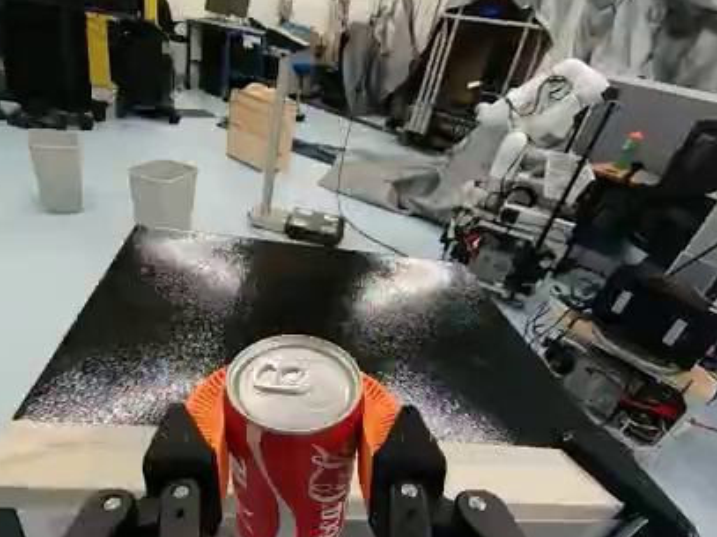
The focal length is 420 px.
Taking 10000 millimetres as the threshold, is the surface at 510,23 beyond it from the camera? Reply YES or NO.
NO

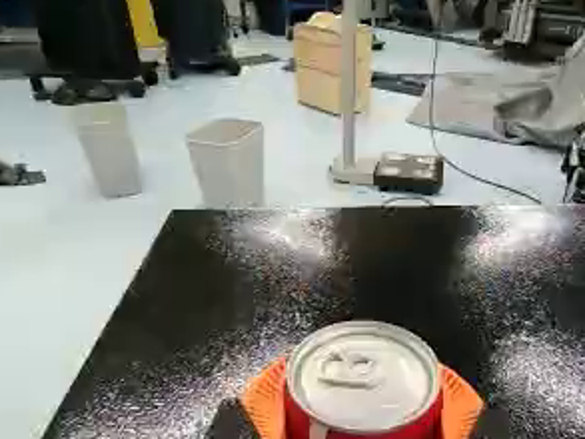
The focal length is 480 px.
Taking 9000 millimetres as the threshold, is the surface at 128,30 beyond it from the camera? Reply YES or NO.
NO

